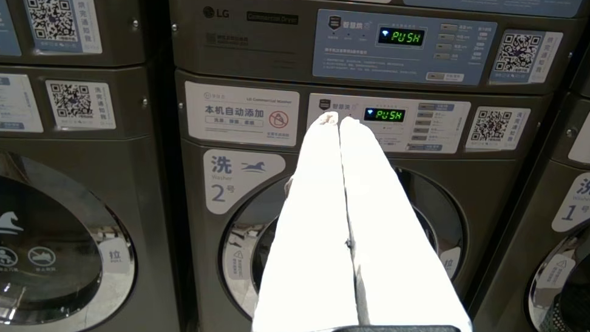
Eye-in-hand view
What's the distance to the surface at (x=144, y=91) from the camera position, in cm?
66.8 cm
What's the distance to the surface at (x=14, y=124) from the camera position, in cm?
65.9 cm
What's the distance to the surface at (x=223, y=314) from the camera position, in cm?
95.1 cm
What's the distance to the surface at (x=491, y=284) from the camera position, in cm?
93.5 cm
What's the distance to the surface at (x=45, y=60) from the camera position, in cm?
60.5 cm
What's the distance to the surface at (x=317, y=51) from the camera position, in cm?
59.7 cm
